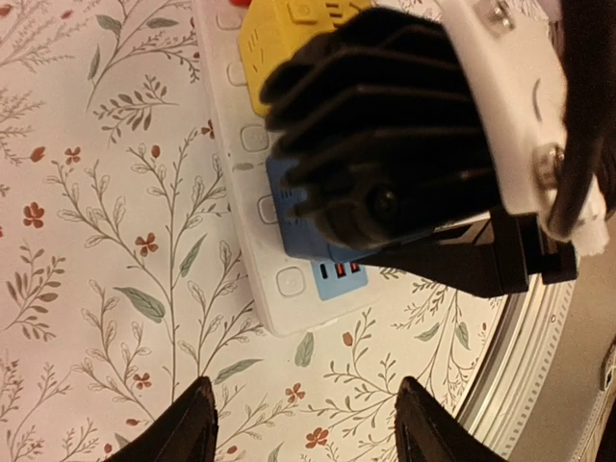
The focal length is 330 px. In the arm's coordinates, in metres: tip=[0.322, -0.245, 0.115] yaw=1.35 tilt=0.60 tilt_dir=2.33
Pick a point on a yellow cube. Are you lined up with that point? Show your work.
Yellow cube: pixel (279, 26)
Where the gripper would land if lowered straight down: (242, 318)
Error right in the picture ≈ -0.001 m
Error up in the picture ≈ 0.143 m
Picture right, in the arm's axes = (cos(yaw), sin(yaw)) = (cos(1.35), sin(1.35)) = (0.219, 0.976)
Picture up, in the arm's axes = (-sin(yaw), cos(yaw)) = (-0.976, 0.219)
Move = error right * picture right + error up * picture up = -0.001 * (0.219, 0.976) + 0.143 * (-0.976, 0.219) = (-0.140, 0.030) m
Goal = tip + move = (0.322, -0.245) + (-0.140, 0.030) = (0.182, -0.215) m
Length of the move = sqrt((-0.140)^2 + 0.030^2) = 0.143 m
Lined up (within 0.02 m)? 0.143 >= 0.02, so no
